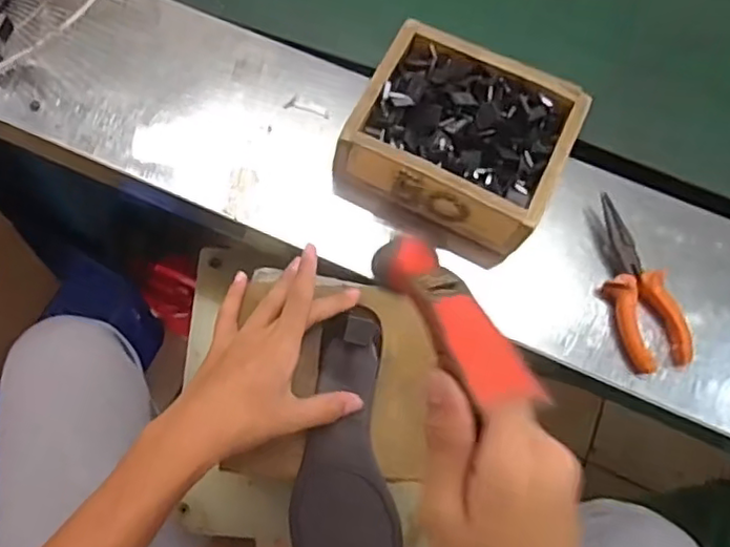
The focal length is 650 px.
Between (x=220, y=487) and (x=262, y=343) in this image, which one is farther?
(x=220, y=487)

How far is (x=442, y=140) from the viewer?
589 mm

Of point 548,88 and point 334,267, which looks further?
point 548,88

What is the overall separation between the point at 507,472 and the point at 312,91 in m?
0.451

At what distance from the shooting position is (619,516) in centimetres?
66.6

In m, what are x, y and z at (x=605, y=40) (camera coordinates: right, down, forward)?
(0.264, -0.261, 0.773)

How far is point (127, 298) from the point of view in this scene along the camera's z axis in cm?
111.0

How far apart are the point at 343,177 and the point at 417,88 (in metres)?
0.102

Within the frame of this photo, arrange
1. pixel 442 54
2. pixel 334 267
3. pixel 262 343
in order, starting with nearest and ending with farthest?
pixel 262 343 < pixel 334 267 < pixel 442 54

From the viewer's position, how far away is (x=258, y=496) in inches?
24.95

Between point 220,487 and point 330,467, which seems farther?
point 220,487

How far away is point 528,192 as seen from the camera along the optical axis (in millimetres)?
572

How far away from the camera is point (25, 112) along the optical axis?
0.591 metres

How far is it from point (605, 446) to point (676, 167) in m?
1.211

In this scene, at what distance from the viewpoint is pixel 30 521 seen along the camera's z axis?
0.488 m

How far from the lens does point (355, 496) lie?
0.492 meters

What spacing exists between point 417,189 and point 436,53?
13.5cm

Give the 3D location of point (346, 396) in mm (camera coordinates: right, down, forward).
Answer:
(-16, 92, 494)

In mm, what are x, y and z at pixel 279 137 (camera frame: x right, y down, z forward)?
(-82, -130, 616)

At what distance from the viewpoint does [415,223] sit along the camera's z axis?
0.601 meters

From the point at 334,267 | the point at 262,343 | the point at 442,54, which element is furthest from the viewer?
the point at 442,54

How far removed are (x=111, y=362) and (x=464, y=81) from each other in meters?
0.410

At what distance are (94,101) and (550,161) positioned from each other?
1.388 feet
